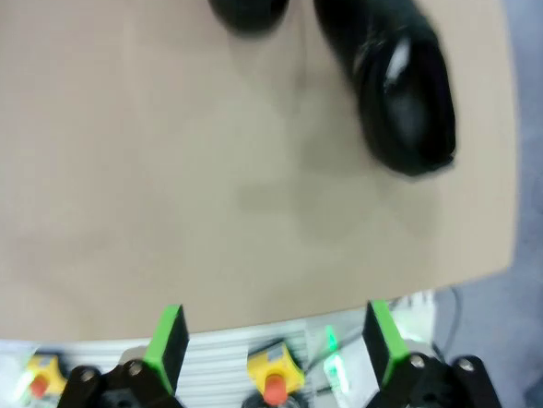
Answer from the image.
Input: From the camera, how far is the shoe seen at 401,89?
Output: 9.8in.
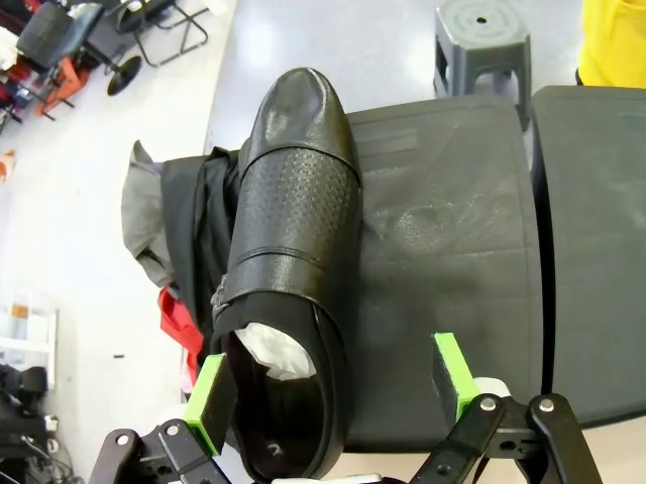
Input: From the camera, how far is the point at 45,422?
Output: 60.1in.
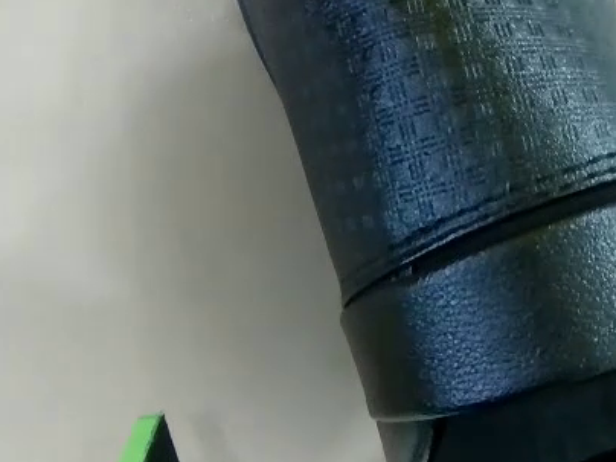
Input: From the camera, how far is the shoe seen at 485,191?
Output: 3.2in.
